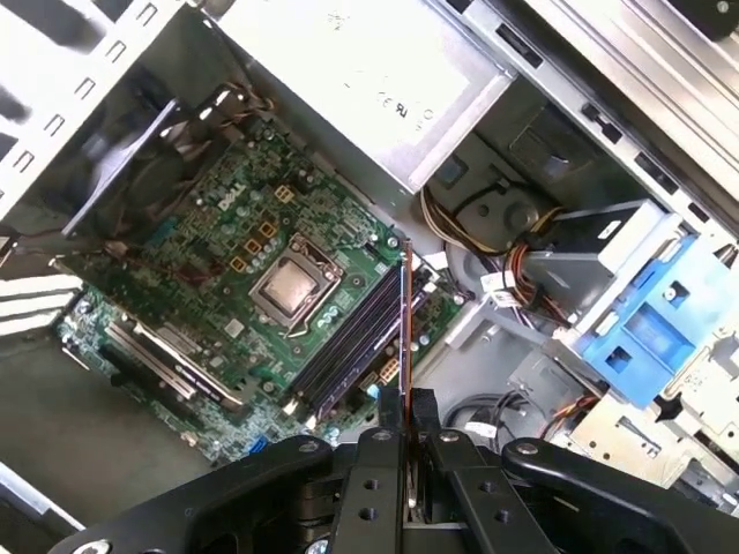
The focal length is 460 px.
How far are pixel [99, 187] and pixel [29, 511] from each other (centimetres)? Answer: Around 16.4 centimetres.
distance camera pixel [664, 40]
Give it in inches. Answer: Roughly 8.3 inches.
